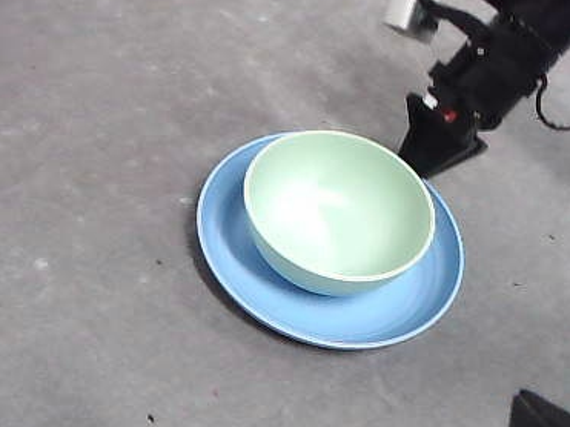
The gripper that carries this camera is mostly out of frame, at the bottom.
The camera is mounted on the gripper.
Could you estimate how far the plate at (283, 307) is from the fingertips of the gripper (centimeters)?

35.7

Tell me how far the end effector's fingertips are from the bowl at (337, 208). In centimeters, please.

43.5

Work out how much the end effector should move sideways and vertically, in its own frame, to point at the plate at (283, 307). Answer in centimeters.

1.8 right / 13.7 down

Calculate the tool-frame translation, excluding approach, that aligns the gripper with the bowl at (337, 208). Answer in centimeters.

6.3 right / 9.3 down

